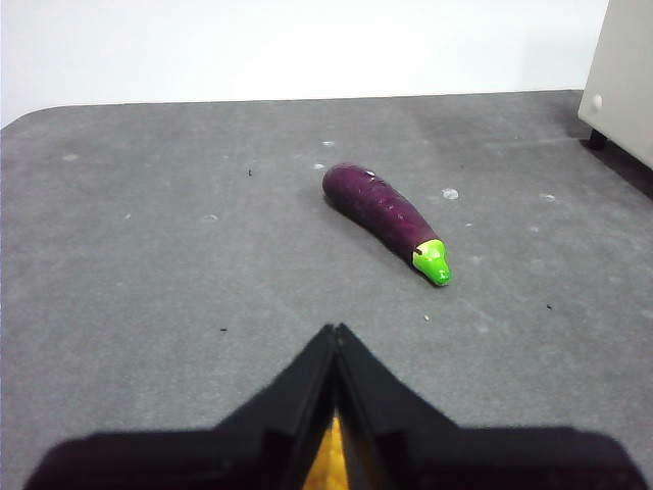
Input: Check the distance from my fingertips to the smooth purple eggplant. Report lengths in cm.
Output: The smooth purple eggplant is 25.4 cm away.
